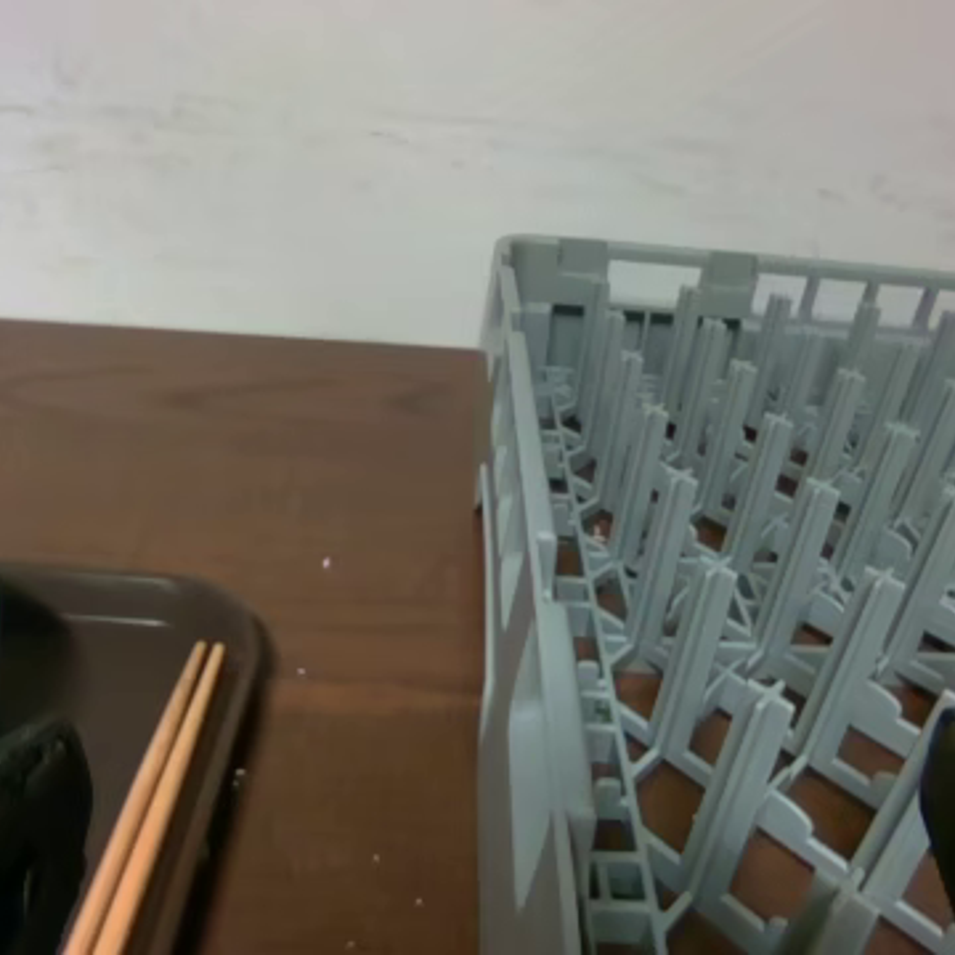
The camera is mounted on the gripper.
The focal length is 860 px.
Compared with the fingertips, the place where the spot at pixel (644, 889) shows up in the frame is lower.
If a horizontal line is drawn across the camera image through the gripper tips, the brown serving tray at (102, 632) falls above it.
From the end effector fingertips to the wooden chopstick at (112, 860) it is 8.0 in.
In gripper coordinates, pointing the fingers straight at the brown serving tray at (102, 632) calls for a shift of 6.0 in to the left and 5.0 in down.
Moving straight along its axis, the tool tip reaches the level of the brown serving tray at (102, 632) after 8.3 in.
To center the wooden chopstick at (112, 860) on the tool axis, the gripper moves 4.3 in to the left and 5.3 in down.
